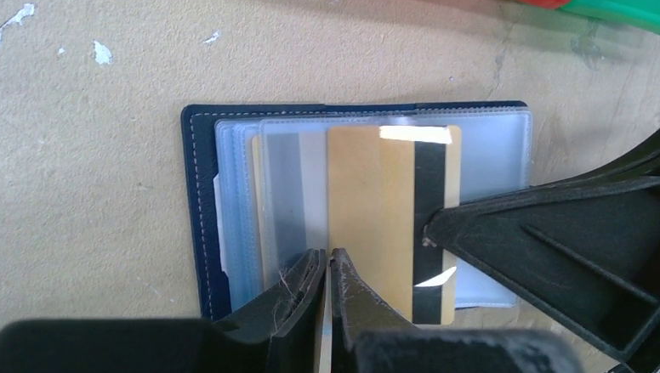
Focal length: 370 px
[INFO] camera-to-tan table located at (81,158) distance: 12.6 cm
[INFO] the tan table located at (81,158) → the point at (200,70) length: 5.1 cm
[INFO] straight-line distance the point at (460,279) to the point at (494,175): 4.8 cm
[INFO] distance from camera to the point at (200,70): 13.9 cm
